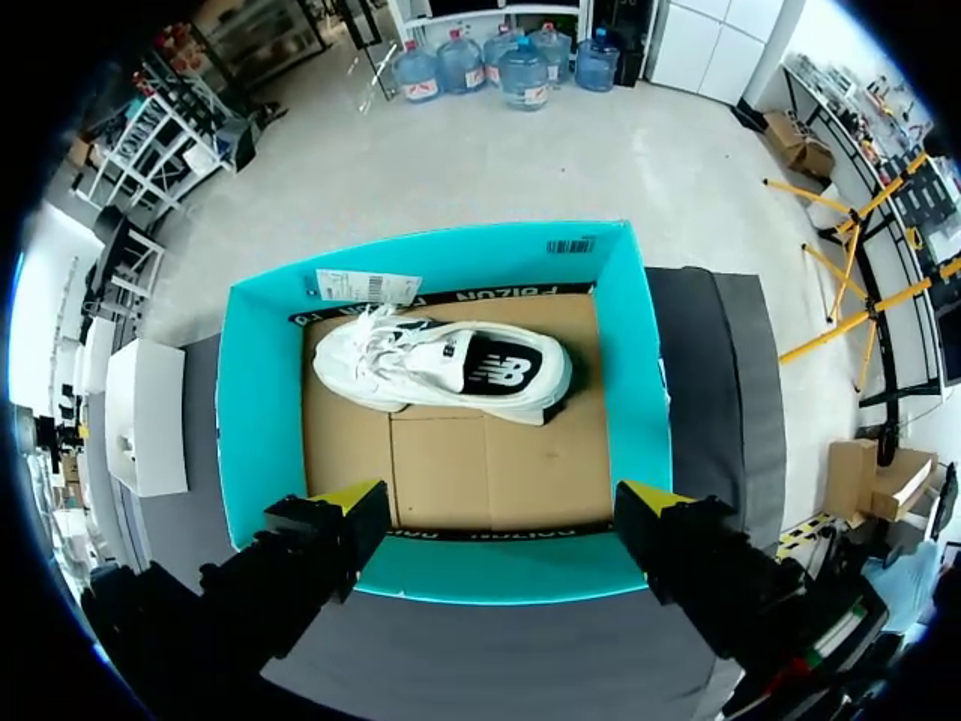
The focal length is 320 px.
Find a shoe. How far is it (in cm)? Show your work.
Pixel: (388, 361)
Endpoints: (436, 404), (449, 323)
Size in pixels = √((449 − 436)² + (404 − 323)²) = 82 px
Actual size ≈ 7.2 cm
Distance from the camera = focal length × actual size / size in pixels = 320 × 7.2 / 82 = 28.1 cm
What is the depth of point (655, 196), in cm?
124.0
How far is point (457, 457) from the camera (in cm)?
34.6
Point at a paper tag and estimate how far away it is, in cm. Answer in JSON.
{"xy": [352, 286], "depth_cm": 29.4}
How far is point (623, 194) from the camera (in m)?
1.250
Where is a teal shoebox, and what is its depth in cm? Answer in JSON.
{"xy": [521, 259], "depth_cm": 27.4}
